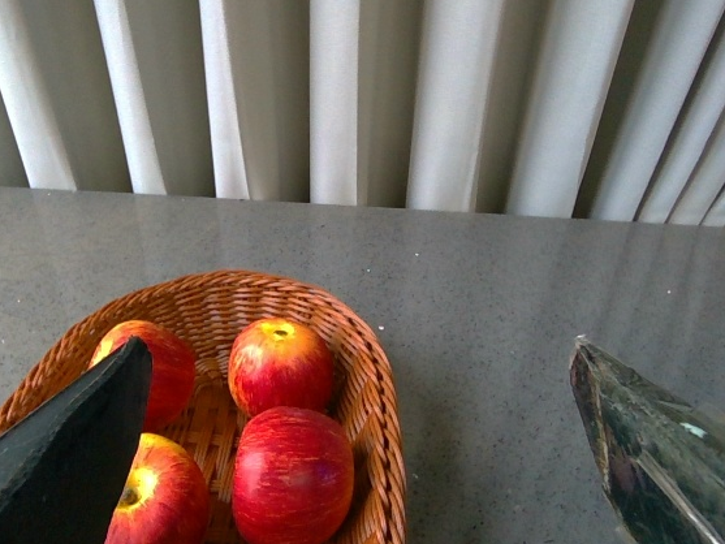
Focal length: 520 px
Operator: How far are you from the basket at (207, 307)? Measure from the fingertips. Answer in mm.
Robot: ~343 mm
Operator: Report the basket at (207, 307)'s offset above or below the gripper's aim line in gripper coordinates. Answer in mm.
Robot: 189 mm down
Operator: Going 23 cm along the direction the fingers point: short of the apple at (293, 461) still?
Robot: no
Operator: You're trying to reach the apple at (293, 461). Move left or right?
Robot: left
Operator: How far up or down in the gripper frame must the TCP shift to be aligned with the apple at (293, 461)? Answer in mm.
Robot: 150 mm down
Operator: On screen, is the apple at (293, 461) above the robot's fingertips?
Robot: no
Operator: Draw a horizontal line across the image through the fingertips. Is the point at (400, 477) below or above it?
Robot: below
